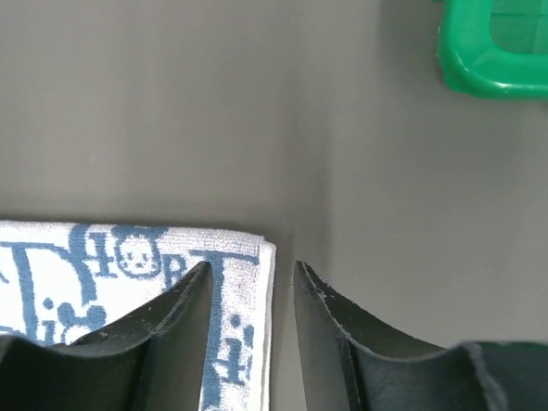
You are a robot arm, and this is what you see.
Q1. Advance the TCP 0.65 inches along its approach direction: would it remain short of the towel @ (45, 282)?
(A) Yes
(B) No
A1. A

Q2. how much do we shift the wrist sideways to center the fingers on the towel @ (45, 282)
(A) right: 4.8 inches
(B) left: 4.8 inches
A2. B

